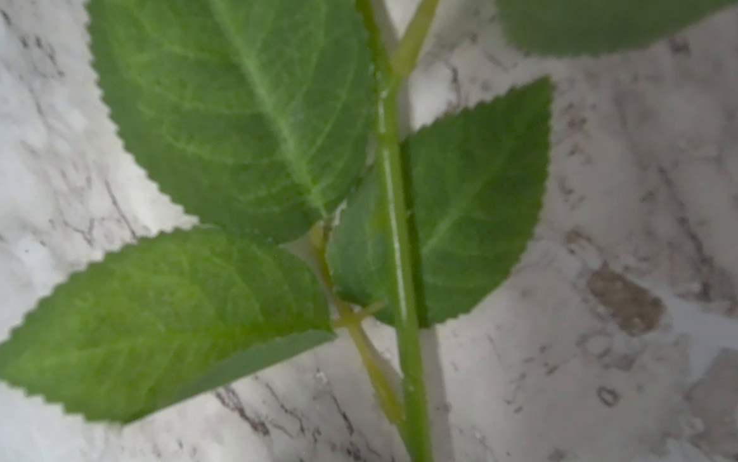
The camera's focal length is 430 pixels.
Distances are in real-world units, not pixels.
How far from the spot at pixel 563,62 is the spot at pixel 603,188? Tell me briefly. Just about 2.4 cm.
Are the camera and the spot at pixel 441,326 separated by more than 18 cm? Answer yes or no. no
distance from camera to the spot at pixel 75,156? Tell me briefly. Around 8.4 cm.
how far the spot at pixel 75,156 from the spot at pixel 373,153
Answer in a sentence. That's roughly 6.2 cm.
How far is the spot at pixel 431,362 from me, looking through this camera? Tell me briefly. Approximately 9.4 cm.
